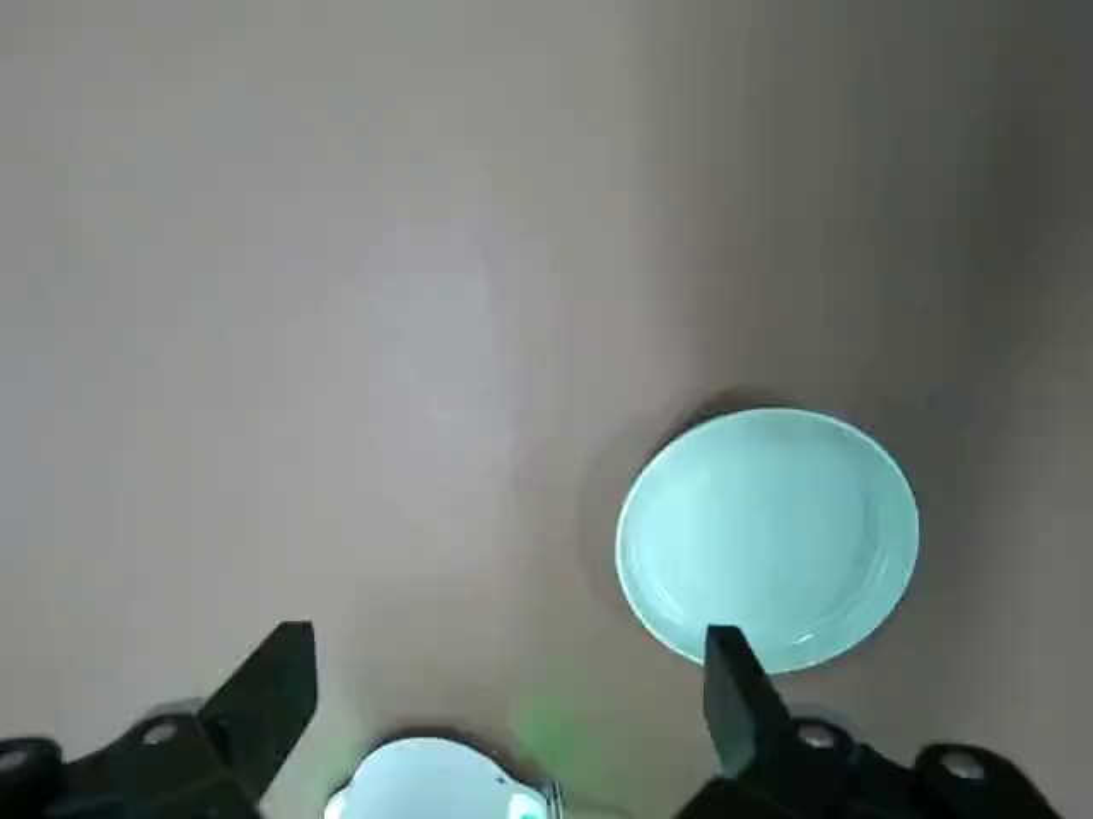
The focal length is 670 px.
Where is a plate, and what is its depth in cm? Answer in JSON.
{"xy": [769, 524], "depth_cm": 44.9}
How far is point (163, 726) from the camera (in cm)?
9.7
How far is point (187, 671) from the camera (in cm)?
53.4
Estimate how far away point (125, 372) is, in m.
0.460
